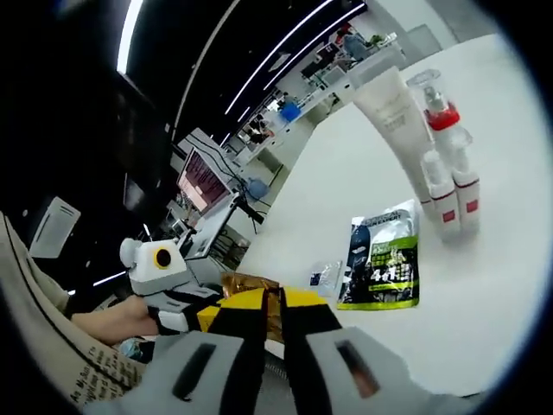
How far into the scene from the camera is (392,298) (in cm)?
15.6

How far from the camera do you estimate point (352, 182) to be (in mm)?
383

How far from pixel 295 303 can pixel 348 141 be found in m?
0.592

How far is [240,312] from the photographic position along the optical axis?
74 mm

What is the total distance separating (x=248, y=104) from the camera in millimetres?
5134

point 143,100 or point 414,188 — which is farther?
point 143,100

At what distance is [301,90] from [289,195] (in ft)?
18.212

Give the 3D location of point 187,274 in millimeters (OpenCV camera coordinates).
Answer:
(-119, 93, 218)

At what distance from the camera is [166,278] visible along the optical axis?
185 mm

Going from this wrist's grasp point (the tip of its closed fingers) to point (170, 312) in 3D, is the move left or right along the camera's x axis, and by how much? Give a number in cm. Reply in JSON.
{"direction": "left", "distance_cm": 11.3}

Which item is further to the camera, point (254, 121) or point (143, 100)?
point (254, 121)

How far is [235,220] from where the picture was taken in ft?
7.359

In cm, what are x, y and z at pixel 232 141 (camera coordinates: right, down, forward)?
(-131.6, -207.5, 536.7)

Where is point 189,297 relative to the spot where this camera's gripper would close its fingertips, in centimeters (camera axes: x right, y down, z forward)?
(-11.5, 5.6, 5.7)

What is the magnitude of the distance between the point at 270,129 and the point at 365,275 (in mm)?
3115

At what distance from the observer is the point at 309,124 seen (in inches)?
105.53

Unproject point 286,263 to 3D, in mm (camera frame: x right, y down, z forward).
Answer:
(26, 122, 381)

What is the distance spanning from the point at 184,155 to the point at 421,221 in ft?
2.711

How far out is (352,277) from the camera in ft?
0.745

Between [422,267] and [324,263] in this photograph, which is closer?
[422,267]

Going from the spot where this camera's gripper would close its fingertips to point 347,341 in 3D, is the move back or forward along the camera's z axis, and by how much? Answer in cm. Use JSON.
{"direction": "back", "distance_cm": 8.0}

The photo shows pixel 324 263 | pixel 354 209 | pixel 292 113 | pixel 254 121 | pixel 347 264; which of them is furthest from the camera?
pixel 254 121

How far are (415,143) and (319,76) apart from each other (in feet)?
16.724

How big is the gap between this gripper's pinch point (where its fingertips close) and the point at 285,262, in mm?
268

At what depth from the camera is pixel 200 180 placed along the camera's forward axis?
67.8 centimetres

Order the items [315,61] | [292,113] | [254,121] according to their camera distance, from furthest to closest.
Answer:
[254,121] > [315,61] > [292,113]

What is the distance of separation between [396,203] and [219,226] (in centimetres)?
50.0
